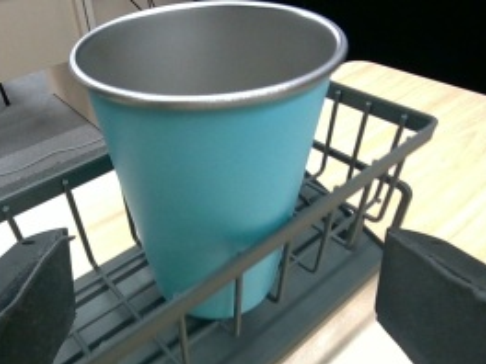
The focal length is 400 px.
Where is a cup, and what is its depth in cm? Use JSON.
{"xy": [203, 74], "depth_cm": 16.7}
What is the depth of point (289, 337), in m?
0.210
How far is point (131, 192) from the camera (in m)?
0.137
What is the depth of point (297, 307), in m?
0.219
